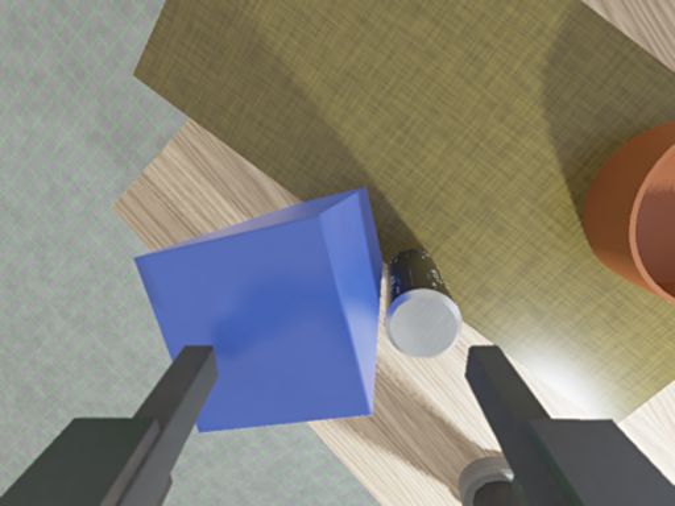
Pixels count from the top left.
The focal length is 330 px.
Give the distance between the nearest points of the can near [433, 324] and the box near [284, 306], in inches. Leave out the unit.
0.2

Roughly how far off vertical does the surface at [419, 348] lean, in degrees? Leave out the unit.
89

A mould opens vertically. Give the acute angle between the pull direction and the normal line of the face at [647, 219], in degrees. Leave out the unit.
0

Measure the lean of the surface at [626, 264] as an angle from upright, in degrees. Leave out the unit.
1

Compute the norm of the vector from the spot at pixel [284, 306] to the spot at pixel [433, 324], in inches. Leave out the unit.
5.3

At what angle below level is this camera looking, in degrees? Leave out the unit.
74

